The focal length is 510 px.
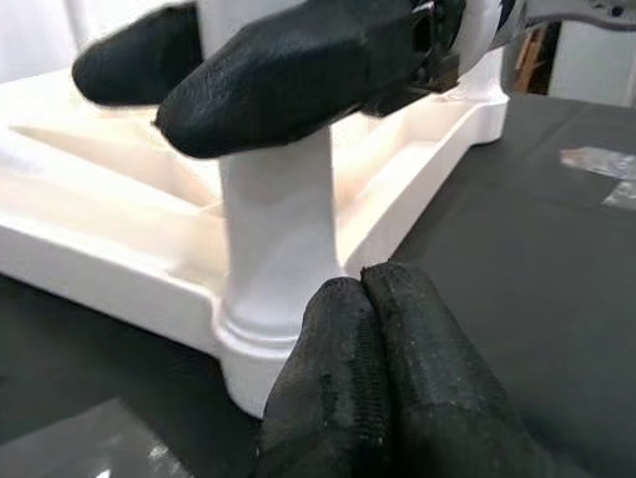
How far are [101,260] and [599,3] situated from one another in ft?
0.772

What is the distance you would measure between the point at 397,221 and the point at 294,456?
25.0 cm

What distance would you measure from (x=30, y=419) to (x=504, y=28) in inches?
9.19

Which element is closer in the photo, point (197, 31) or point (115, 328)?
point (197, 31)

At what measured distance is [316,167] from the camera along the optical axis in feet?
0.538

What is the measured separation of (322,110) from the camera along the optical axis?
4.74 inches

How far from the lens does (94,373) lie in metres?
0.222

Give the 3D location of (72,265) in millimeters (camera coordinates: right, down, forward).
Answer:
(-123, 13, 254)

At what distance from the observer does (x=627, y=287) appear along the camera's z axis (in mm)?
270

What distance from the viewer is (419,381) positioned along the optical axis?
2.46 inches

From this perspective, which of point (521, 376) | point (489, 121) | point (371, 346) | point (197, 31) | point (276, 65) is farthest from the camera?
point (489, 121)

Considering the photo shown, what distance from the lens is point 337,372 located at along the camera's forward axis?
0.064 meters

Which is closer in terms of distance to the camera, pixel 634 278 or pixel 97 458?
pixel 97 458

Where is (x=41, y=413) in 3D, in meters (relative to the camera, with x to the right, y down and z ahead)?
(-0.110, 0.070, 0.203)

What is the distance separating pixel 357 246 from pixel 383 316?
18.0cm

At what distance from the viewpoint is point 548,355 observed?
22.7cm

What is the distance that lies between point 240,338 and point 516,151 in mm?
357

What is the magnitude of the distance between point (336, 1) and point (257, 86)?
36 millimetres

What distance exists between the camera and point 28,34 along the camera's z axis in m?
0.736

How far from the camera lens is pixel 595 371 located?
0.715 ft

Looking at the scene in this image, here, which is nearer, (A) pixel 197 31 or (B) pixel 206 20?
(B) pixel 206 20

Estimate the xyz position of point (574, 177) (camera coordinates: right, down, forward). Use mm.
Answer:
(207, -50, 402)

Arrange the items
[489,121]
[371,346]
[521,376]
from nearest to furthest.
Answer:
[371,346], [521,376], [489,121]
